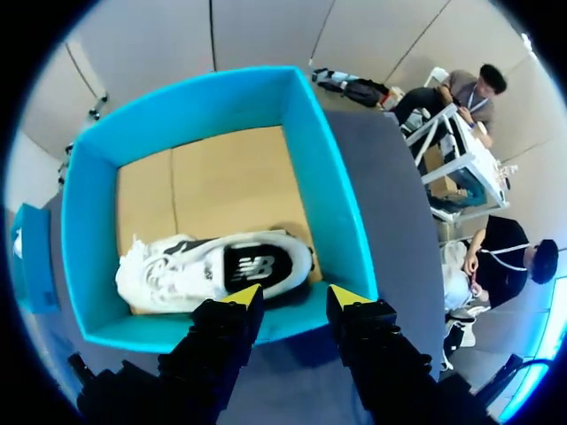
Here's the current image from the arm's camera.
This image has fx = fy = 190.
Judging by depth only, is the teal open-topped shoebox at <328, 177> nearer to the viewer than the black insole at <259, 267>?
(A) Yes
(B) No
(A)
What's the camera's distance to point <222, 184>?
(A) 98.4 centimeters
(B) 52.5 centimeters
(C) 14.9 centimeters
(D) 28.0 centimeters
(D)
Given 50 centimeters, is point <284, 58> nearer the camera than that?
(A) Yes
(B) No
(B)
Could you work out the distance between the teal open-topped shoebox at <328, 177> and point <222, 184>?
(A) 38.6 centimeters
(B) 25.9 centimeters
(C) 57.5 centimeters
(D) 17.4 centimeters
(D)
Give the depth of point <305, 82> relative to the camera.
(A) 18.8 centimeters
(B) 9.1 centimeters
(A)
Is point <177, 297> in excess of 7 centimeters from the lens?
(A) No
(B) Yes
(B)
